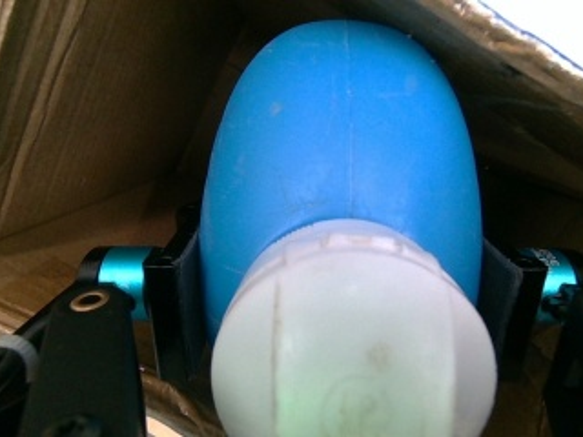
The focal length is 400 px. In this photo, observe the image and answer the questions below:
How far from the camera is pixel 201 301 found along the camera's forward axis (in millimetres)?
89

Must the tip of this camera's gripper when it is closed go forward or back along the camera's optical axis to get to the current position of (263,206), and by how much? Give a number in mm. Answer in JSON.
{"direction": "back", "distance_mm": 37}

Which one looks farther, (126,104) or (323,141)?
(126,104)

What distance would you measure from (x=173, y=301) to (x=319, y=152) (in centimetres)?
4.1

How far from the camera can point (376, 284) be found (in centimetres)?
5.7

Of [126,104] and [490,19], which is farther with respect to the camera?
[126,104]

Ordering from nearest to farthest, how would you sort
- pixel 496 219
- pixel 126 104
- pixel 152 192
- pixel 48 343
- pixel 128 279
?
pixel 48 343, pixel 128 279, pixel 126 104, pixel 152 192, pixel 496 219

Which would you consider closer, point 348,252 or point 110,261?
point 348,252

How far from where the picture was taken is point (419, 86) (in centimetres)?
8.1

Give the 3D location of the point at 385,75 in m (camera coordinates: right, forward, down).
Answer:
(0.019, 0.080, -0.029)

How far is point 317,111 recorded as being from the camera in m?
0.08

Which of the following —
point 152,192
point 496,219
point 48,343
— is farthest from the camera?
point 496,219

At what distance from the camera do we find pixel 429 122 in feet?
0.26

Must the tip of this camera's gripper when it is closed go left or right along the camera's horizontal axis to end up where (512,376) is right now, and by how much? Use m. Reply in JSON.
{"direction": "right", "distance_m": 0.037}

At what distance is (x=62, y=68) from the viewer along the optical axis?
0.309ft

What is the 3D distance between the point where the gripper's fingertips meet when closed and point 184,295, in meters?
0.05

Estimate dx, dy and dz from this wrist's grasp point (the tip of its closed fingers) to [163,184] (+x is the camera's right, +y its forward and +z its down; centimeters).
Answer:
(-8.1, 10.6, -2.6)

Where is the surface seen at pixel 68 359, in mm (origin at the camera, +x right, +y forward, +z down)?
(-33, 58, 21)

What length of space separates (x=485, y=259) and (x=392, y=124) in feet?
0.12

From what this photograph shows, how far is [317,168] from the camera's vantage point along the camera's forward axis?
75 millimetres

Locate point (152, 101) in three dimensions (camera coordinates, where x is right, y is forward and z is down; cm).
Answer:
(-5.5, 15.5, -4.6)

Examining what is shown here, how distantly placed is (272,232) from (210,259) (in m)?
0.02

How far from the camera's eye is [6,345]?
0.221ft

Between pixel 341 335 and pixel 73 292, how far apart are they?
0.166 ft

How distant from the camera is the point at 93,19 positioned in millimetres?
95

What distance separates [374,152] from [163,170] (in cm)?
17.3
